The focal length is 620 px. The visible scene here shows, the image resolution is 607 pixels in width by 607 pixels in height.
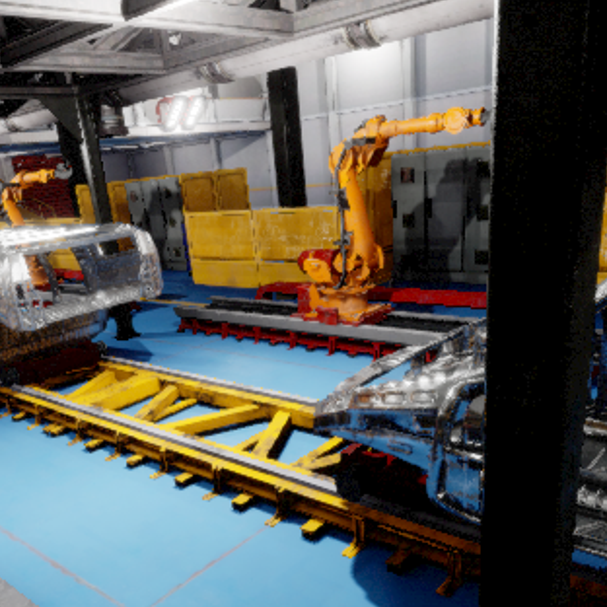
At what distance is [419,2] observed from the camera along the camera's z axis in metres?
5.74

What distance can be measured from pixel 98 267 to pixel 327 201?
2438cm

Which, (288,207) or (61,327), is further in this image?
(288,207)

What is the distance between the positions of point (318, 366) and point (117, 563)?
157 inches

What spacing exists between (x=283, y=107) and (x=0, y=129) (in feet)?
16.5

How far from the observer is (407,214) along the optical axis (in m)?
11.7

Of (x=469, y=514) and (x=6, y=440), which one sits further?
(x=6, y=440)

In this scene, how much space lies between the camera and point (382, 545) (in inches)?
147

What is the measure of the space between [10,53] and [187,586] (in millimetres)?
5322

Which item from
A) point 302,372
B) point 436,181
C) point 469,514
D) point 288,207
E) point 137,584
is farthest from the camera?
point 288,207

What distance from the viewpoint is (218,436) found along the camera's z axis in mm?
5607

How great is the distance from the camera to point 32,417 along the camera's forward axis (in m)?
6.53

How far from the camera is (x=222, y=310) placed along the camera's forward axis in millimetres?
9117

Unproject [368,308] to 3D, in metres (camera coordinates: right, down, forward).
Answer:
(0.80, 0.12, 7.95)

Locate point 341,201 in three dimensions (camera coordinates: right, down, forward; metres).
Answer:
(0.40, -1.07, 7.29)

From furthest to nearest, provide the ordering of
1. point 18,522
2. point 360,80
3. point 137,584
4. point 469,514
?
point 360,80
point 18,522
point 137,584
point 469,514

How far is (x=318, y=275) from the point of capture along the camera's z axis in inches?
304

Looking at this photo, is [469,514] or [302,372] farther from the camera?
[302,372]

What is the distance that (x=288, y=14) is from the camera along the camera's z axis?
256 inches

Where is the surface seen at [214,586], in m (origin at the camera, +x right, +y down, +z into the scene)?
(-0.53, 1.68, 3.44)

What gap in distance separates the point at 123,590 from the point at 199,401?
125 inches

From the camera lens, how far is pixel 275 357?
26.0 ft

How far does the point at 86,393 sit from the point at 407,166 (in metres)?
7.28
